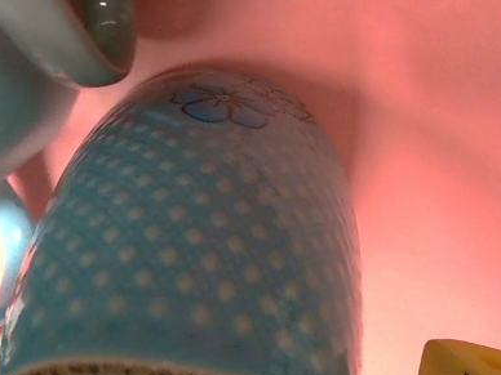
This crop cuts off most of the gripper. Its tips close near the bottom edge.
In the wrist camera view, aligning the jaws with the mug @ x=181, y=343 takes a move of 5 mm to the left and 23 mm up.
